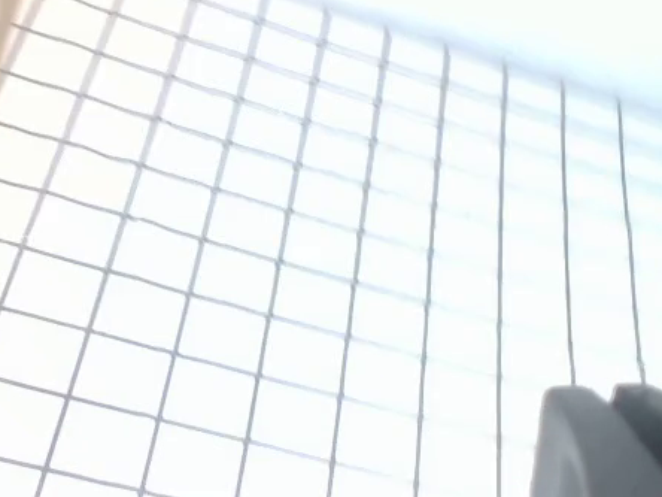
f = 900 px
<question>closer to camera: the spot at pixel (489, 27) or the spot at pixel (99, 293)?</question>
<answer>spot at pixel (99, 293)</answer>
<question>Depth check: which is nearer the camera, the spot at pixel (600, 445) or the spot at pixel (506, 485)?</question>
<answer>spot at pixel (600, 445)</answer>
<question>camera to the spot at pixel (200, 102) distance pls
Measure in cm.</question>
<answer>58.3</answer>
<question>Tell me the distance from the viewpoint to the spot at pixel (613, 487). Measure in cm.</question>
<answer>8.7</answer>
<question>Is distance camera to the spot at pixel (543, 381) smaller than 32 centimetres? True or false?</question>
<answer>False.</answer>
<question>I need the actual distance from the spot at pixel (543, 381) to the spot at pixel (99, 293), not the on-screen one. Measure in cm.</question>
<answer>26.5</answer>
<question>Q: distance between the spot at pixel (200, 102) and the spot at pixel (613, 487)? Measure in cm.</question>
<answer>52.1</answer>
